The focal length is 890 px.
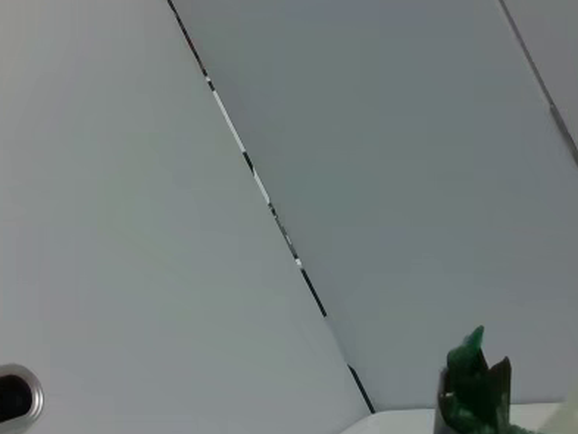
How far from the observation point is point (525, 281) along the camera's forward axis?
2.232 ft

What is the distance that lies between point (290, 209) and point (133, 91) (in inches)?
7.87

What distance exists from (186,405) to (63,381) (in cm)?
12.0

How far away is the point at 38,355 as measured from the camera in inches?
32.02

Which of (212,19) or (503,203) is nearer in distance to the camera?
(503,203)

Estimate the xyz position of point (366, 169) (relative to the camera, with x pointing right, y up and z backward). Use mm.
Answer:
(69, 42, -785)

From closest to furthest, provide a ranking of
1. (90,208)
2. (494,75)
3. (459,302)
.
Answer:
(494,75)
(459,302)
(90,208)

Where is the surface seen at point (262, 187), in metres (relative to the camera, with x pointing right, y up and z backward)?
(-0.028, 0.031, -0.943)

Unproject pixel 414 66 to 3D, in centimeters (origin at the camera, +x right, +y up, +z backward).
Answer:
(9.6, 11.5, -68.2)

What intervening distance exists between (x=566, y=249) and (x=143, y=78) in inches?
18.67

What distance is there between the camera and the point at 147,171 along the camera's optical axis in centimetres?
89.4

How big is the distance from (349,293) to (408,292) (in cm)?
9.4

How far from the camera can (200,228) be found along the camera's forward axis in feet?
2.973

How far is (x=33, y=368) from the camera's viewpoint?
2.648ft

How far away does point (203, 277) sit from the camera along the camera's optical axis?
89.8 centimetres

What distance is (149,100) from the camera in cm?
91.0

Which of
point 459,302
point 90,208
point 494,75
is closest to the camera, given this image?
point 494,75

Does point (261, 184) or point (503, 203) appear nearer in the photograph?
point (503, 203)

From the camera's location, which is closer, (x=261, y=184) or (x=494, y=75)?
(x=494, y=75)

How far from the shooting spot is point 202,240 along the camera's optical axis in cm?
90.5

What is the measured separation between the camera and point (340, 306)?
0.917m

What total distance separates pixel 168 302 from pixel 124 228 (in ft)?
0.276

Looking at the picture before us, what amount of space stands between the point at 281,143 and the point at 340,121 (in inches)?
4.18
